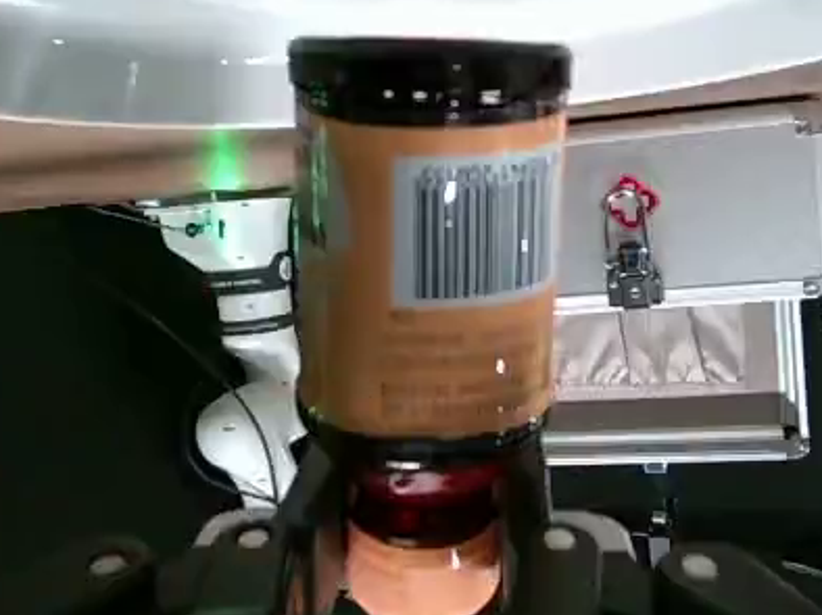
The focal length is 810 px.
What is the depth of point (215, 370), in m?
1.201
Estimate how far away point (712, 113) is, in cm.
49.1
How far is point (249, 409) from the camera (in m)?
1.163
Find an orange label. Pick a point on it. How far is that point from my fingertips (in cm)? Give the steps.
Where the fingertips would meet: pixel (430, 472), depth: about 15.6 cm
Orange label: pixel (424, 224), depth: about 10.9 cm
Forward = object depth - fingertip depth = 10.9 - 15.6 = -4.7 cm
Right of the fingertips: about 0.2 cm
Down from the fingertips: about -4.9 cm
Total distance = sqrt(forward^2 + right^2 + down^2) = sqrt((-4.7)^2 + 0.2^2 + (-4.9)^2) = 6.8 cm
